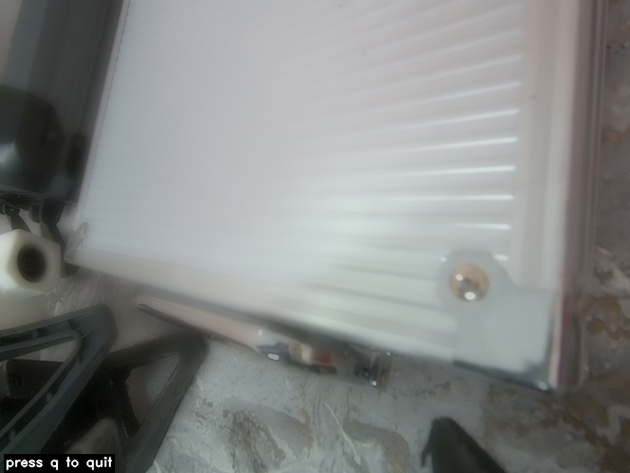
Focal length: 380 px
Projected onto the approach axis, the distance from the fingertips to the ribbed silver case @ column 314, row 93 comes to 5.0 cm.
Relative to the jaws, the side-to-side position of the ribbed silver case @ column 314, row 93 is 0.9 cm right.
